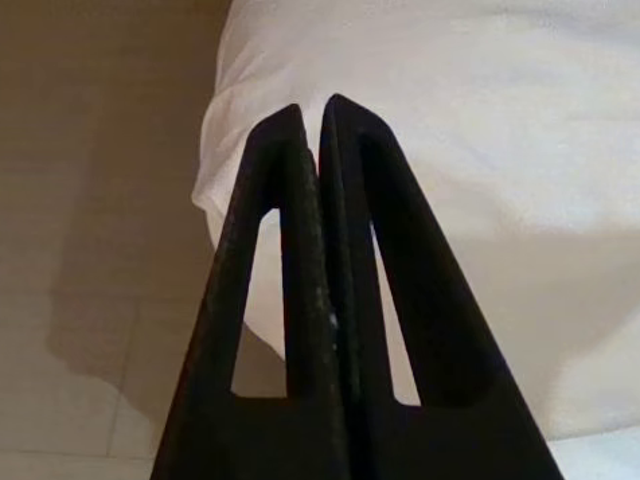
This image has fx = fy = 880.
Where along the depth axis is pixel (113, 24), counting from the camera? (Unit: mm) Just the number.

1297

Depth reading at pixel (589, 381)? (Unit: mm) Just the number.

500

Which one is deeper in the image, pixel (463, 58) or pixel (110, 84)?

pixel (110, 84)

Could you work out the distance between pixel (589, 381) and pixel (53, 160)? (Unit: mm) Just the number.

820

Estimate how far pixel (69, 81) lies from pixel (463, 58) in the physical scene. (Unit: mm) Just the number.

916

Depth comparison between pixel (69, 81) and pixel (237, 106): which is farther?

pixel (69, 81)

Pixel (53, 160) — depth? (Unit: mm) Just the number.

1123

